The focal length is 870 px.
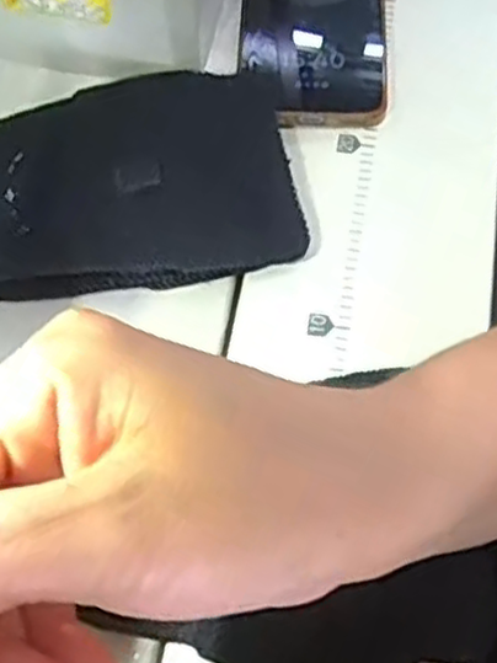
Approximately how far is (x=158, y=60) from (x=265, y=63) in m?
0.054

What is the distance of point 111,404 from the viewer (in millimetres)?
179

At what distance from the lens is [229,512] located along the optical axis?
0.172 metres

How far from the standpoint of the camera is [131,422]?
178 mm

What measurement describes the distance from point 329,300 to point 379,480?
0.692 ft

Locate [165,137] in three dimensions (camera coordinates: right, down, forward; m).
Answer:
(-0.038, -0.090, 0.400)

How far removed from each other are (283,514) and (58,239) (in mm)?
231

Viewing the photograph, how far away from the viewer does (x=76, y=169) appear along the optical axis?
0.390 metres

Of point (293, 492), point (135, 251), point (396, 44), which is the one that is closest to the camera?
point (293, 492)

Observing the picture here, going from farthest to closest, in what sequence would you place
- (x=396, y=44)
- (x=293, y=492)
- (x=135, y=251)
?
(x=396, y=44) > (x=135, y=251) > (x=293, y=492)

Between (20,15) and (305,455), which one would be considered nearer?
(305,455)

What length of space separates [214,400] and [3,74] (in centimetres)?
31.9

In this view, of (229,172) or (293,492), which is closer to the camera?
(293,492)

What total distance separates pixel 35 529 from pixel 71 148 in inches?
10.35

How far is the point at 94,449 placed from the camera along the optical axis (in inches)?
7.09

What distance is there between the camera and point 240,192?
0.396m

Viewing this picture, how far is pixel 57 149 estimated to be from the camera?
1.286ft

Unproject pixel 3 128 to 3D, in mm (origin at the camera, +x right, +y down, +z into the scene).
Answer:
(-111, -93, 400)

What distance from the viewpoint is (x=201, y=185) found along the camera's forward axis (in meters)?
0.394

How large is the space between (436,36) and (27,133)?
214mm

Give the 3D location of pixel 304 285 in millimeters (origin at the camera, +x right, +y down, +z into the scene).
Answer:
(26, -21, 397)

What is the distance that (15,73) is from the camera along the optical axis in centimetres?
43.8
